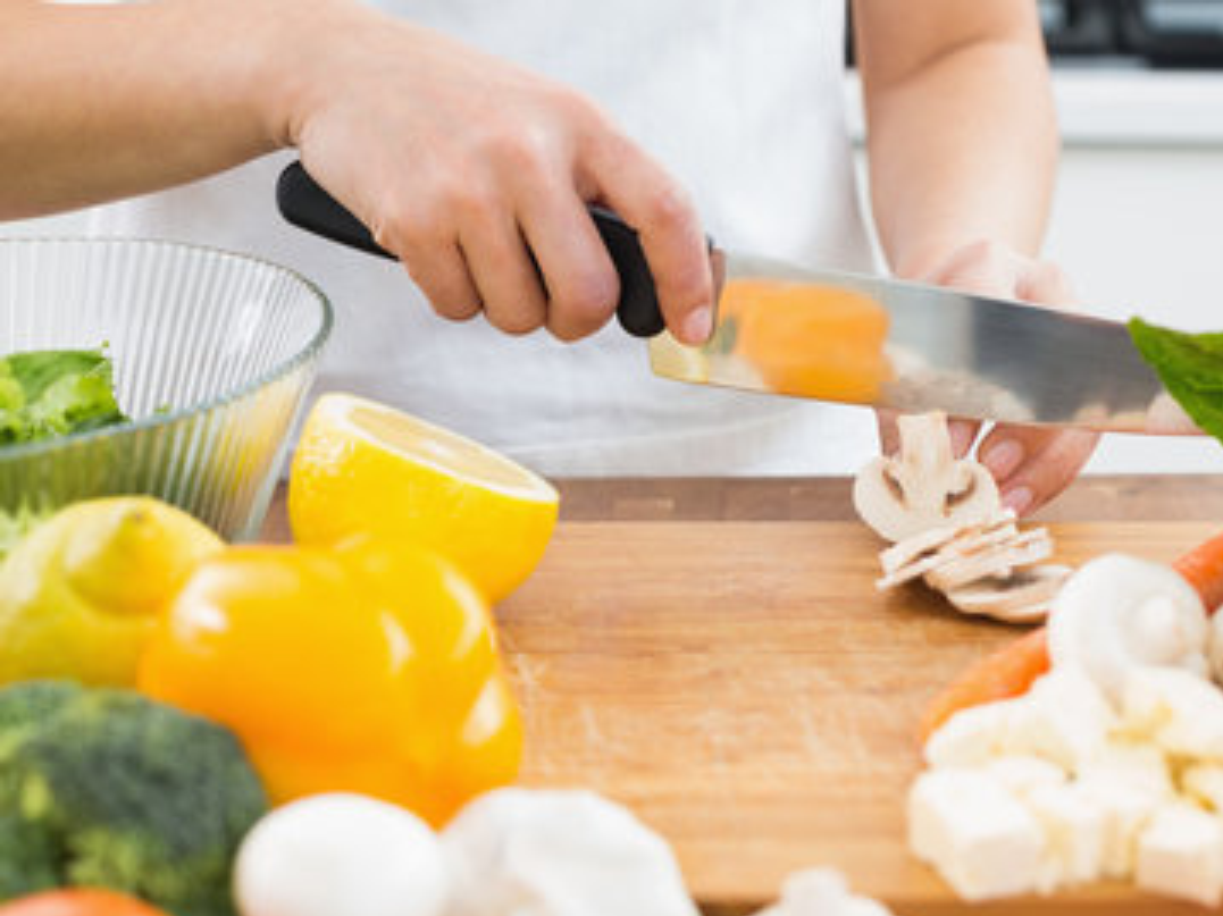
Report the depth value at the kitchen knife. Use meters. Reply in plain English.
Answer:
From the lens, the kitchen knife is about 1.021 meters away.
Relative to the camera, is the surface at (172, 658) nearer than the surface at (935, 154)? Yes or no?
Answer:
Yes
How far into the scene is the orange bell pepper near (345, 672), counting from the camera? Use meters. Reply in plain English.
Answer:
Measured from the camera, the orange bell pepper near (345, 672) is 0.756 meters away.
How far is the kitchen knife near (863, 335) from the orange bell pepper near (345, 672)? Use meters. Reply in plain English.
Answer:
A string stretched from the kitchen knife near (863, 335) to the orange bell pepper near (345, 672) would measure 0.310 meters.
